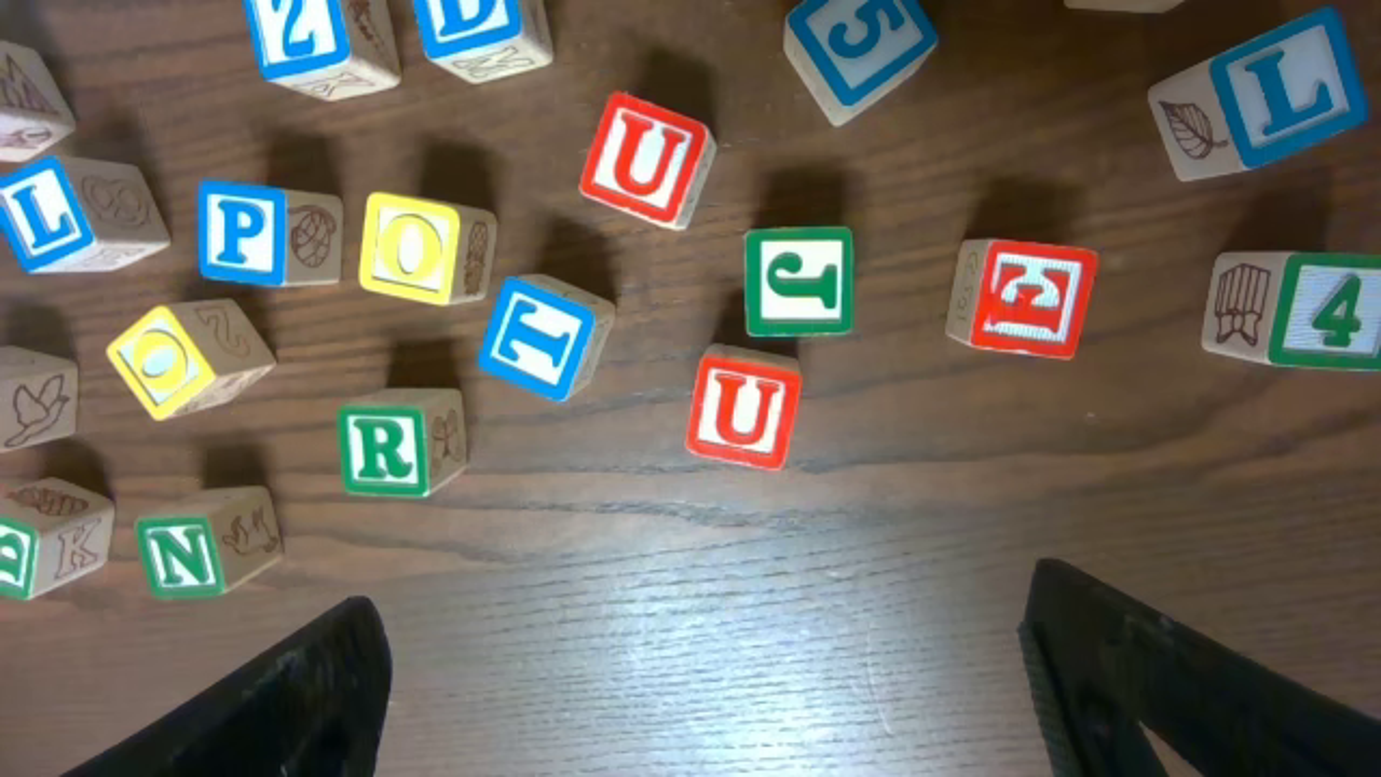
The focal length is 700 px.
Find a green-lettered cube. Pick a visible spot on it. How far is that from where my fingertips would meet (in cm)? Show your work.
Where the fingertips would meet: pixel (681, 642), depth ≈ 9.5 cm
Green-lettered cube: pixel (799, 301), depth ≈ 20.0 cm
Forward = object depth − fingertip depth = 20.0 − 9.5 = 10.5 cm
Right of the fingertips ≈ 3.3 cm
Down from the fingertips ≈ -5.9 cm
Total distance = √(forward² + right² + down²) = √(10.5² + 3.3² + (-5.9)²) = 12.5 cm
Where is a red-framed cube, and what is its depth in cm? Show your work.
Location: (1023, 281)
Edges: (1014, 353), (1029, 242)
Span in pixels = √((1029 − 1014)² + (353 − 242)²) = 112 px
Actual span ≈ 3.1 cm
Depth = focal length × actual span ÷ span in pixels = 700 × 3.1 ÷ 112 = 19.4 cm
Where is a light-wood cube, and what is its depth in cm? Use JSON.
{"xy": [208, 538], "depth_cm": 23.9}
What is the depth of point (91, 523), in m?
0.27
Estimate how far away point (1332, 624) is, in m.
0.23
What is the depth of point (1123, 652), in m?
0.07
